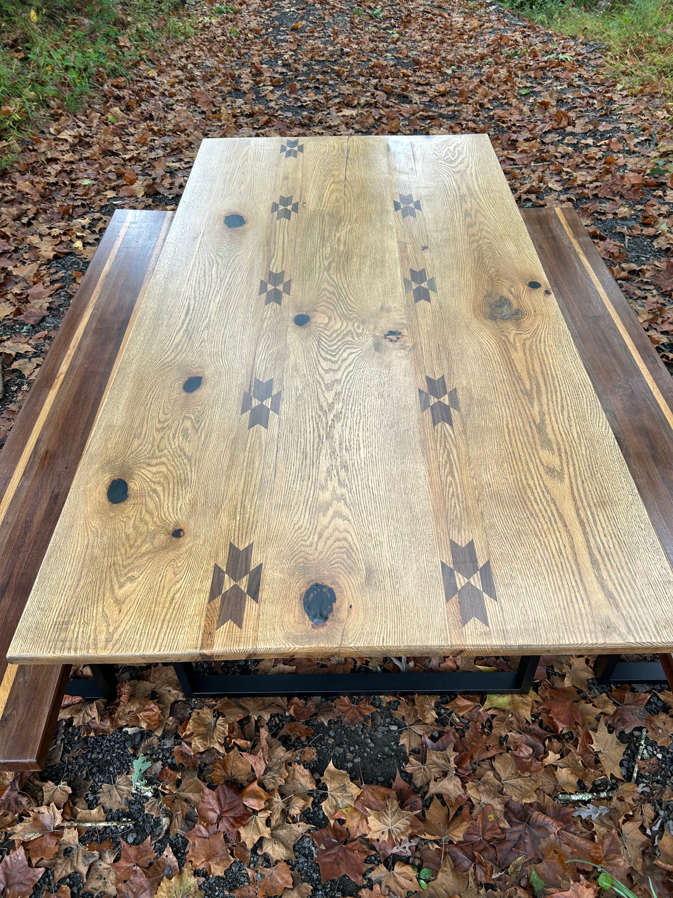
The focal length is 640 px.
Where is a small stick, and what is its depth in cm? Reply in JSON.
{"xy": [585, 796], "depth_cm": 121.5}
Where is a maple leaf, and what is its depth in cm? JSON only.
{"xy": [523, 834], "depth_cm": 116.2}
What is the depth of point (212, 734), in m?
1.305
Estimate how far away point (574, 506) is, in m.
0.974
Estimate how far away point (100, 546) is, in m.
0.959
